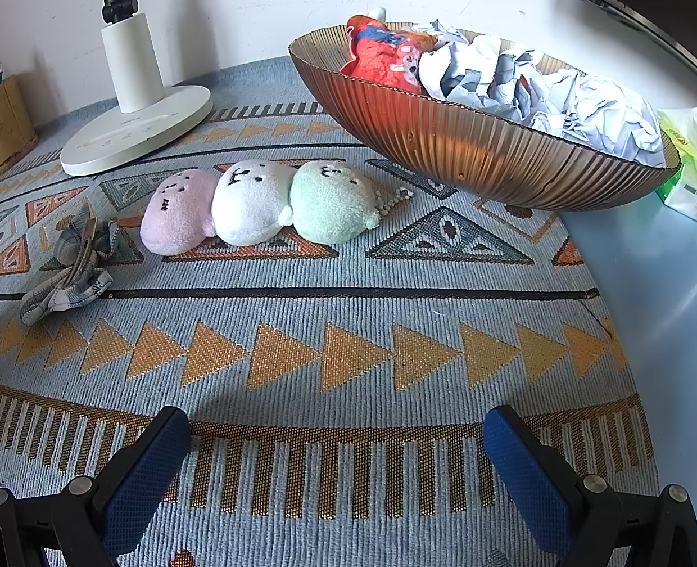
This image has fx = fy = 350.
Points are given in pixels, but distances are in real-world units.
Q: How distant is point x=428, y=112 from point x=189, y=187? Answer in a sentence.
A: The distance from point x=189, y=187 to point x=428, y=112 is 109 mm.
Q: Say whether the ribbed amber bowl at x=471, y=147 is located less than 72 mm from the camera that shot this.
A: No.
